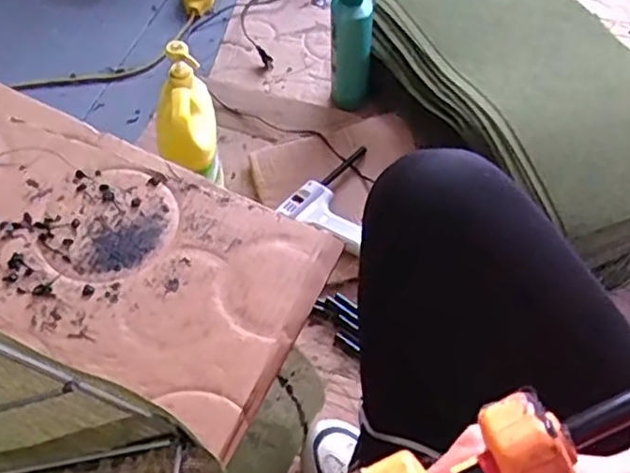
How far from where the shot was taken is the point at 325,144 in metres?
1.046

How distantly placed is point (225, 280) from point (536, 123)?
0.548 metres

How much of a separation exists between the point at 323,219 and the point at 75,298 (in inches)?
18.29

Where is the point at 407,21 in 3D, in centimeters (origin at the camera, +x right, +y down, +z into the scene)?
(14.9, -34.8, 104.5)

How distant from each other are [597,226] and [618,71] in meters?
0.268

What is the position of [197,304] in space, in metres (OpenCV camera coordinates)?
(-0.093, 0.054, 0.524)

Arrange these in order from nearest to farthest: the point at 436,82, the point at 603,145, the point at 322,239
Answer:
the point at 322,239 → the point at 603,145 → the point at 436,82

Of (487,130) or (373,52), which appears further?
(373,52)

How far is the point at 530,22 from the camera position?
1.003 m

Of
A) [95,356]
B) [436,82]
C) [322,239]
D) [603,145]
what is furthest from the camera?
[436,82]

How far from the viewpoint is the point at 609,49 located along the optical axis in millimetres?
972

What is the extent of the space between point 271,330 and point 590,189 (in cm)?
53.9

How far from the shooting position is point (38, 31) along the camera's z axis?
1.246 metres

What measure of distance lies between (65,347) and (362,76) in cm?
69.3

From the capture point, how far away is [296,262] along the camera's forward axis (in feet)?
1.785

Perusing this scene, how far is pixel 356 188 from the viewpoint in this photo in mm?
1013

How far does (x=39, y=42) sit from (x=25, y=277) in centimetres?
87.1

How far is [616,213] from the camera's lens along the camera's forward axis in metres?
0.846

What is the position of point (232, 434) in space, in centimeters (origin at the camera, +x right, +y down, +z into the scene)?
(-5.8, 13.9, 46.8)

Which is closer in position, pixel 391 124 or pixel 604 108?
pixel 604 108

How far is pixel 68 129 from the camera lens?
0.633 metres

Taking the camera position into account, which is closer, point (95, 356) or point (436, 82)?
point (95, 356)

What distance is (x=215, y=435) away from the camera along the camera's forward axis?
18.35 inches
